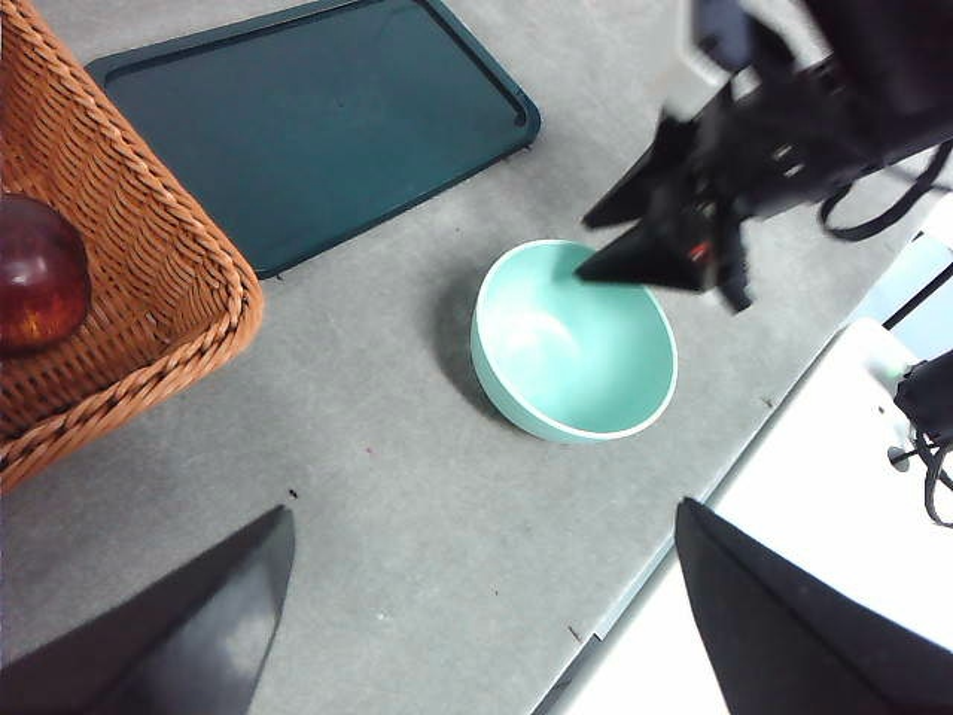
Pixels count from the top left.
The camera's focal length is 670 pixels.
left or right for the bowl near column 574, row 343 right
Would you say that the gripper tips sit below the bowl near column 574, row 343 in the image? yes
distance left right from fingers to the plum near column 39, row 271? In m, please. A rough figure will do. 0.18 m to the left
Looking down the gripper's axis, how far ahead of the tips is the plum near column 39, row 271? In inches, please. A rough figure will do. 6 in
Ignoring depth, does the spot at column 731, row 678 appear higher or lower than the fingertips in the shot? lower
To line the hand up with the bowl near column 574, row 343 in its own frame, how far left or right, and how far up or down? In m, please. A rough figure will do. 0.05 m to the right; 0.07 m down
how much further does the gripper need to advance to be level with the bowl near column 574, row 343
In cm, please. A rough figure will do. 30 cm
